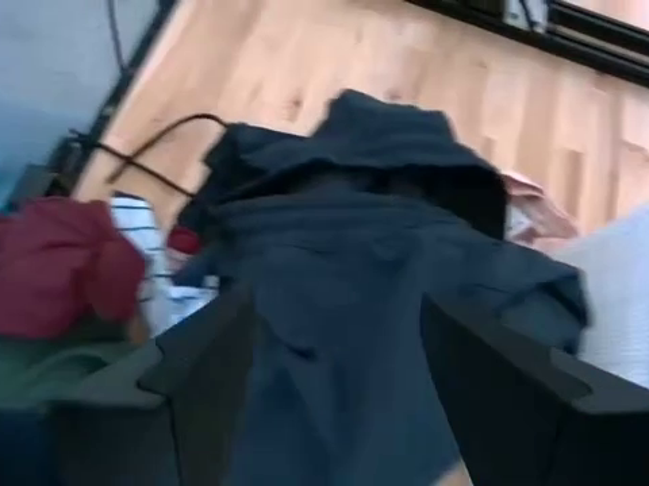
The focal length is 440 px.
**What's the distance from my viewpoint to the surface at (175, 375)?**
Maybe 62 mm.

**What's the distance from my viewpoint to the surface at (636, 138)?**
Maybe 582 mm.

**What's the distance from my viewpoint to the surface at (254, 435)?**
Maybe 272 mm.

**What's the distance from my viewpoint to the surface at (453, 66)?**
Maybe 569 mm.

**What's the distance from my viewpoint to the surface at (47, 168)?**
Maybe 389 mm.

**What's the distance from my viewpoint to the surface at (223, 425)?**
Maybe 85 mm.

